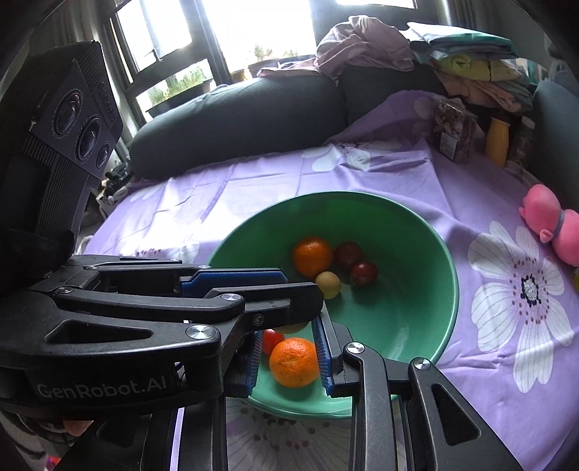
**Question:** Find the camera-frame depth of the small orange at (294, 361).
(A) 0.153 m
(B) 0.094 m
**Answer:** A

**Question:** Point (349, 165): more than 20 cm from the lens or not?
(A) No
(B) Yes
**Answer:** B

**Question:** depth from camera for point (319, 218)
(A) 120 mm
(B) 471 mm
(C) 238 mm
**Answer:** C

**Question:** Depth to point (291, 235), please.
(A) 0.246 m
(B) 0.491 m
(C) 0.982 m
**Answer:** A

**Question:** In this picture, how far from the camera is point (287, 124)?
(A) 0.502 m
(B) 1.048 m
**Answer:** A

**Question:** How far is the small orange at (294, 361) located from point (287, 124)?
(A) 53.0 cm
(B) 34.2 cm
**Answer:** A

